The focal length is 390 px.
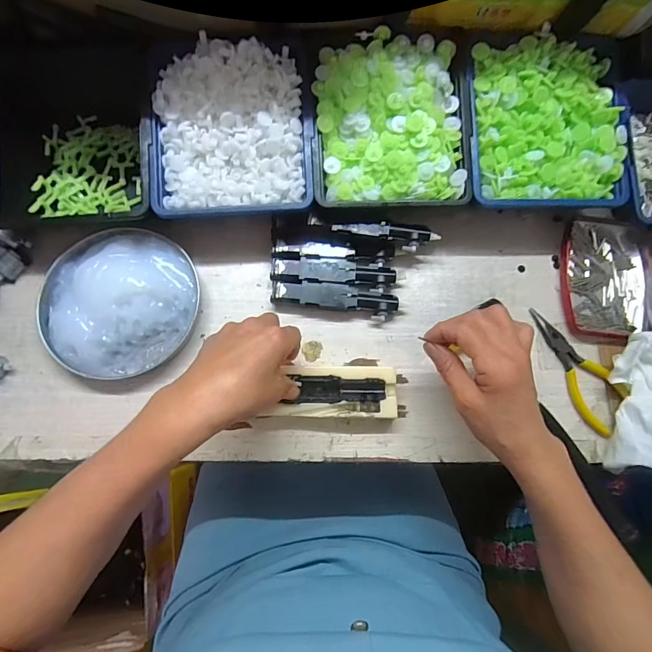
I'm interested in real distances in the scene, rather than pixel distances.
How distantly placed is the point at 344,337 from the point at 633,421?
0.854 ft

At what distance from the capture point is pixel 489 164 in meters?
0.36

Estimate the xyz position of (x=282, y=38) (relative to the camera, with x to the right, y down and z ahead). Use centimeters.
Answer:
(-4.1, -26.8, 36.6)

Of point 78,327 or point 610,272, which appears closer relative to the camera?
point 78,327

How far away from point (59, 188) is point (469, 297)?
43.2cm

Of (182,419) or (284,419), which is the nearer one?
(182,419)

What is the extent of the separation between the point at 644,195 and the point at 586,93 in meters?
0.11

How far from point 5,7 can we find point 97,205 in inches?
6.32

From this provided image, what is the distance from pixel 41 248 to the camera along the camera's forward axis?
1.293 ft

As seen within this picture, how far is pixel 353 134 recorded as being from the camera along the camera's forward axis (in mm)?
364

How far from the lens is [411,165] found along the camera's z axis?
0.35 metres

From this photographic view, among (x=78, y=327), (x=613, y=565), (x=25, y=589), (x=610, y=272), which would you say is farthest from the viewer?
(x=610, y=272)

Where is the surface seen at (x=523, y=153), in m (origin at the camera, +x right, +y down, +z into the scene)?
(0.186, -0.163, 0.370)

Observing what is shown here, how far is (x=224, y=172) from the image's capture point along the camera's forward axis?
35.9cm

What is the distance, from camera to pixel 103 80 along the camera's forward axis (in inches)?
17.89

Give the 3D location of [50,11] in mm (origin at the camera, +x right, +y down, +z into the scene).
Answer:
(-231, -264, 330)

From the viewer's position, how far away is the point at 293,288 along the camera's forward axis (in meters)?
0.37

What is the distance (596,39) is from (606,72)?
0.101 ft

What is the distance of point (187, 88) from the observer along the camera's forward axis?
0.35m

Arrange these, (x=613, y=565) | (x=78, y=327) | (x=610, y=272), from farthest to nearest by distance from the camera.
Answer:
(x=610, y=272) → (x=78, y=327) → (x=613, y=565)

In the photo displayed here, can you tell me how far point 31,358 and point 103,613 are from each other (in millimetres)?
627

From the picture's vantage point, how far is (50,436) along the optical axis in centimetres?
35.4
